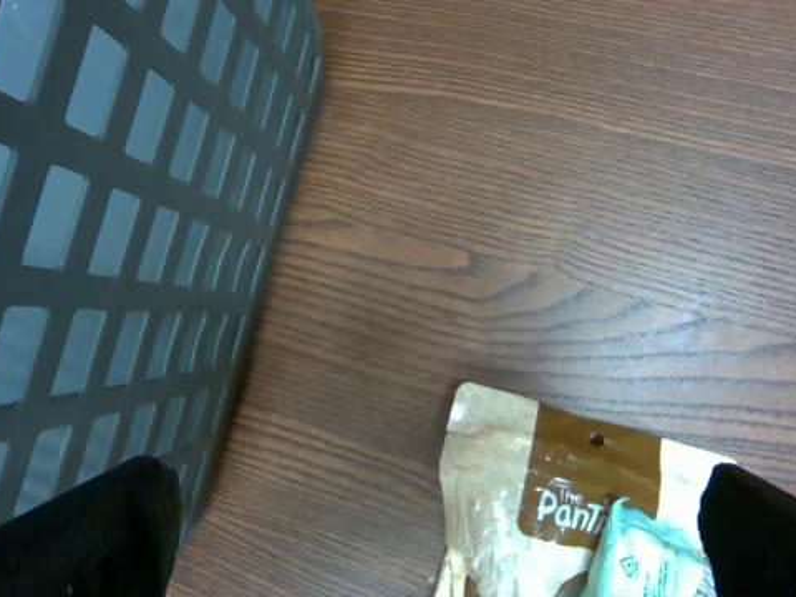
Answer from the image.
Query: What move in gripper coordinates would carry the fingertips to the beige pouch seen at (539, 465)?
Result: 0.054 m to the right, then 0.119 m down, then 0.133 m forward
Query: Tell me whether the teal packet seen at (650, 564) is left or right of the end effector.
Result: Right
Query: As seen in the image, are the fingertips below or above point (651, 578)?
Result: Above
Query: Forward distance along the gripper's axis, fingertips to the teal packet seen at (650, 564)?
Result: 0.096 m
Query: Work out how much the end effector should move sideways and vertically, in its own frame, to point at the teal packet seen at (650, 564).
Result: 0.101 m to the right, then 0.145 m down
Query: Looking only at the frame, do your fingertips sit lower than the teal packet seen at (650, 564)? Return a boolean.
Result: False
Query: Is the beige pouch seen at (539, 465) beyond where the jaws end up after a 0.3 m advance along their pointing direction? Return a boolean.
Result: False
